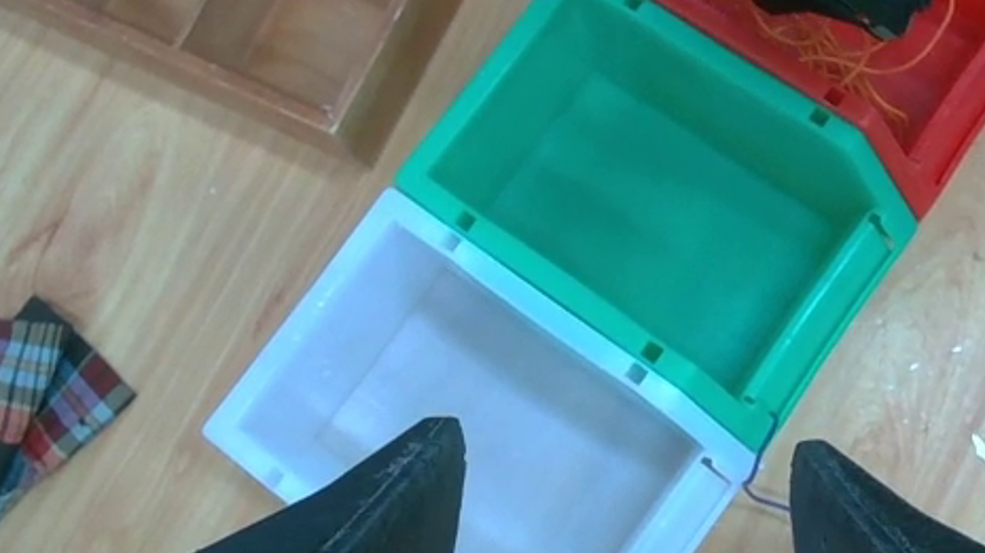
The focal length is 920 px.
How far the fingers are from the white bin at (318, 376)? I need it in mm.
270
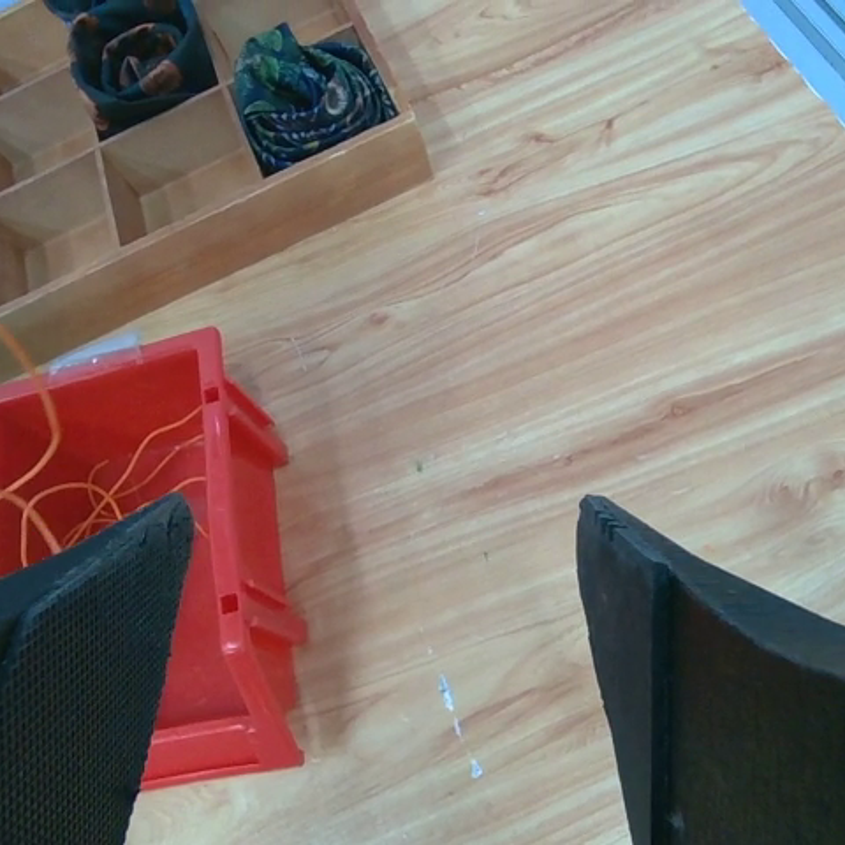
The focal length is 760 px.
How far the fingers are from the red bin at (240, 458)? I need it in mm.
193
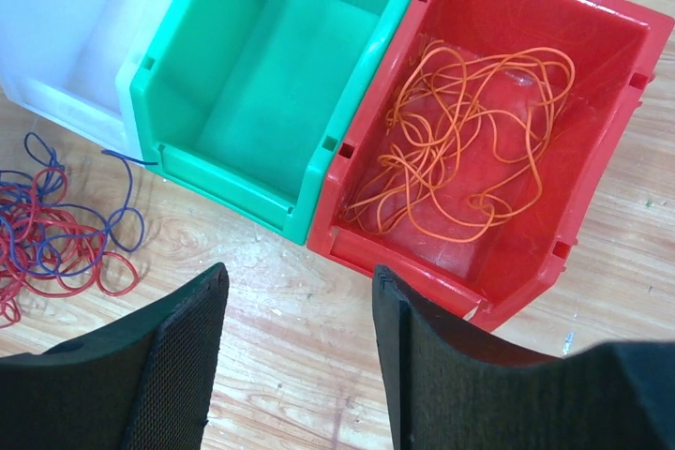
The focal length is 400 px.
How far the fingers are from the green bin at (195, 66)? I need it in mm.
172
